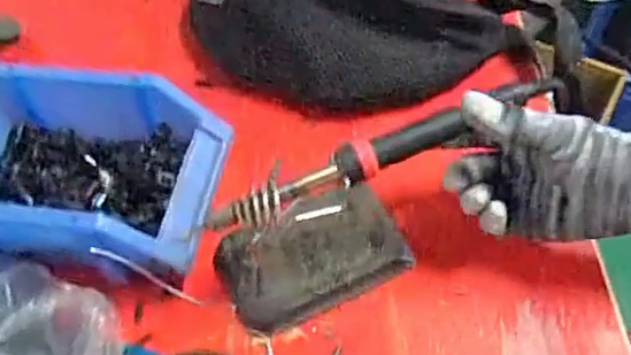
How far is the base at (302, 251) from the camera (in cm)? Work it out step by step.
Opposite edges: (228, 297), (393, 216)
Real size ≈ 12.5 cm
Size in the image = √((393 - 228)² + (297 - 216)²) = 184 px
Focal length ≈ 670 px
Depth = focal length × real size / size in the image = 670 × 12.5 / 184 = 45.5 cm
